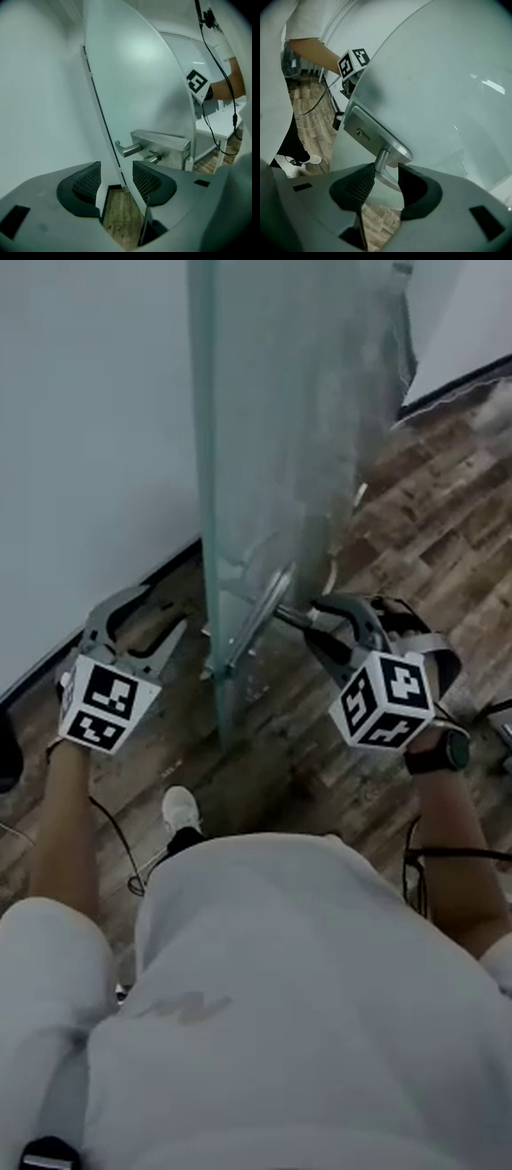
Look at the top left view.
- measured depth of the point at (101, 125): 91.2 cm.
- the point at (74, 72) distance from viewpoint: 73.4 cm.
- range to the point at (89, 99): 84.4 cm.
